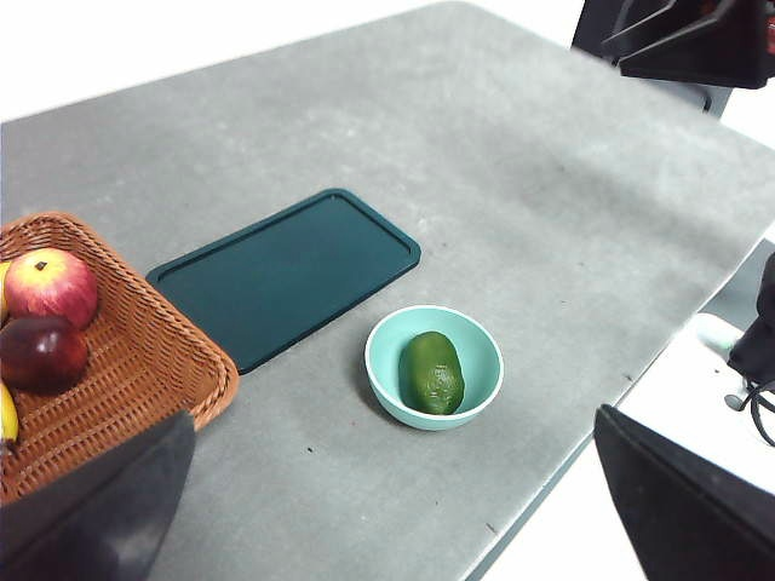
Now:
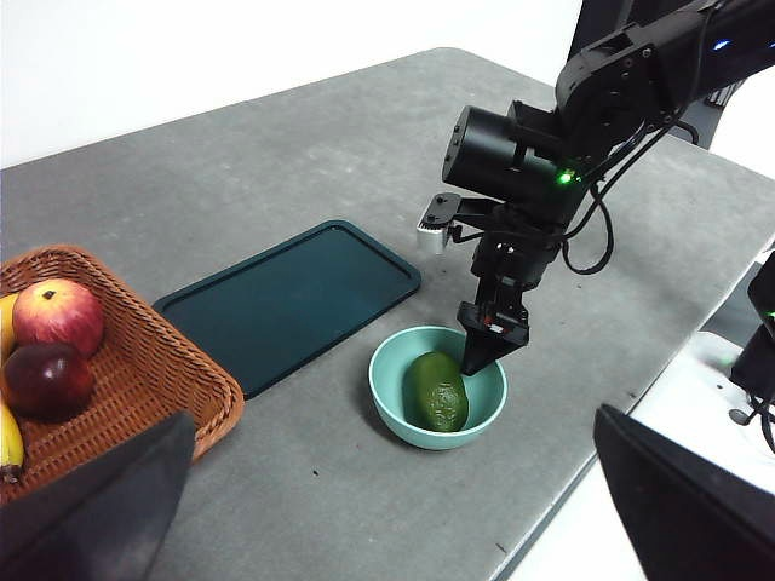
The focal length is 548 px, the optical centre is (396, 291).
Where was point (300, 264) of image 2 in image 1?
[298, 234]
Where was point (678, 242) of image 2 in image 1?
[685, 219]
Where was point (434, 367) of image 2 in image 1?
[431, 347]
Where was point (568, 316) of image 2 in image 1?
[568, 294]
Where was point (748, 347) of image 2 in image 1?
[749, 332]
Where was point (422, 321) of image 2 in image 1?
[420, 297]
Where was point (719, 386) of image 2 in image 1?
[717, 371]
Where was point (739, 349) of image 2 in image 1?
[739, 333]
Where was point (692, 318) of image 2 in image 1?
[693, 299]
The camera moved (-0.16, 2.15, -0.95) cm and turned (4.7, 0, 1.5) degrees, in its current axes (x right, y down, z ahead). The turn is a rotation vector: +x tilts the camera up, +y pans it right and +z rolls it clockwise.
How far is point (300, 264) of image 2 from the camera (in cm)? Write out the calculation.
In image 1: (298, 234)
Lens distortion: small
Without the rotation = (298, 234) rotated by (-4.7, 0, -1.5) degrees = (298, 282)
Disparity in y = 282 - 264 = 18 px
Pixels from centre = 282 - 291 = -9 px
Depth = (focal length * move down - pixels from centre * move ahead) / disparity = (548 * 2.15 - (-9) * (-0.95)) / 18 = (1178.2 - 8.55) / 18 = 1169.65 / 18 = 65.0 cm
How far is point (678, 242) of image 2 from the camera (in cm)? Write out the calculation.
In image 1: (685, 219)
Lens distortion: small
Without the rotation = (685, 219) rotated by (-4.7, 0, -1.5) degrees = (681, 257)
Disparity in y = 257 - 242 = 15 px
Pixels from centre = 257 - 291 = -34 px
Depth = (focal length * move down - pixels from centre * move ahead) / disparity = (548 * 2.15 - (-34) * (-0.95)) / 15 = (1178.2 - 32.3) / 15 = 1145.9 / 15 = 76.4 cm
